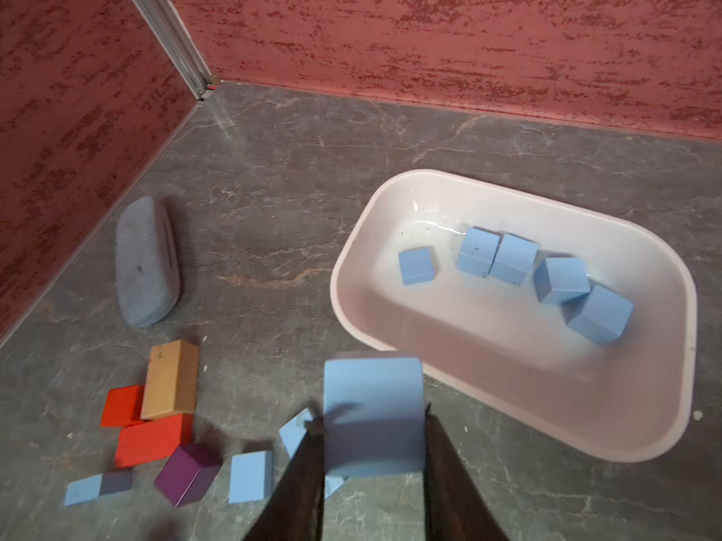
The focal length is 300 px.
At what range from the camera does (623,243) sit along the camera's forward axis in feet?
0.771

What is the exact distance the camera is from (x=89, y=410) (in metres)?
0.308

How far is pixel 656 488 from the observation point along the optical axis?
0.691 ft

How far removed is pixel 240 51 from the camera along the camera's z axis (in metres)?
0.498

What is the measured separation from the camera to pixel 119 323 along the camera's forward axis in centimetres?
34.6

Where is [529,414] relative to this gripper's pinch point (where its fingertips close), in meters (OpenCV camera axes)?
(0.101, 0.034, 0.090)

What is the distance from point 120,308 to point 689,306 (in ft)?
1.605

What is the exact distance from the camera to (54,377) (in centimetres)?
33.0

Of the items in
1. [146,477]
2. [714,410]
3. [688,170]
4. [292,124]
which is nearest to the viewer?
[714,410]

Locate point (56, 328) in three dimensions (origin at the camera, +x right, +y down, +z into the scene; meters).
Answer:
(-0.348, 0.062, 0.357)

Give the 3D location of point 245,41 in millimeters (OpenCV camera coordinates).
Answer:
(-182, -337, 478)

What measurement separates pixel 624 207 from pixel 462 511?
365mm

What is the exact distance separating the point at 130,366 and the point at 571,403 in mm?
412

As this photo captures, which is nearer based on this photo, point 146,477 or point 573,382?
point 573,382

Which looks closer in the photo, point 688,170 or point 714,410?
point 714,410

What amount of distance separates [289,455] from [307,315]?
0.115 meters

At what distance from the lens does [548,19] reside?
0.303 metres

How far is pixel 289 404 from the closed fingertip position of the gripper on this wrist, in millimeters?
203

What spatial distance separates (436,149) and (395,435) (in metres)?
0.358

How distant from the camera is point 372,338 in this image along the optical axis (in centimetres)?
22.3

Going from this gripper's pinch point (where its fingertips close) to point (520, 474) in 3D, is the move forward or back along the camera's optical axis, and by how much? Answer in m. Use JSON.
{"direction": "forward", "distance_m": 0.131}

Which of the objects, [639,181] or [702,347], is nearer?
[702,347]

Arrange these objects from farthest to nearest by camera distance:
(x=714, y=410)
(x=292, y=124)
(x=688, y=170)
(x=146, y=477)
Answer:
(x=292, y=124), (x=688, y=170), (x=146, y=477), (x=714, y=410)

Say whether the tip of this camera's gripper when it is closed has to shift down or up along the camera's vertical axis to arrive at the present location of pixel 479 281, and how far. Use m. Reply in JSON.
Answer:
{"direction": "up", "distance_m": 0.039}

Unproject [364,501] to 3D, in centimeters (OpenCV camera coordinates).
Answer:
(0.3, 16.6, 23.7)

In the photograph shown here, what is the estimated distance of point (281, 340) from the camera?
30.6 centimetres

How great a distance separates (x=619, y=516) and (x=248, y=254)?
0.387 metres
